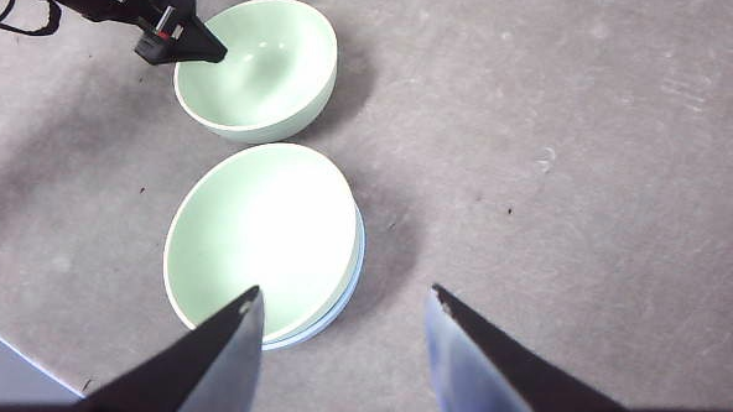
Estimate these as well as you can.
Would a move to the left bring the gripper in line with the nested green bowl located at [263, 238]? yep
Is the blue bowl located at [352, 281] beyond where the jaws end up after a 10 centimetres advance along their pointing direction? yep
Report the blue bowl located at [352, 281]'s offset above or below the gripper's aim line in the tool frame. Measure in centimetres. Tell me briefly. Move the gripper 11 centimetres down.
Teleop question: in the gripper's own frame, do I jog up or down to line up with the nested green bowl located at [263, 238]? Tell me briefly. Move down.
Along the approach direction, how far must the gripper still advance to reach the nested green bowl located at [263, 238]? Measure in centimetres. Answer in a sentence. The forward distance from the fingertips along the gripper's pointing direction to the nested green bowl located at [263, 238] is 26 centimetres.
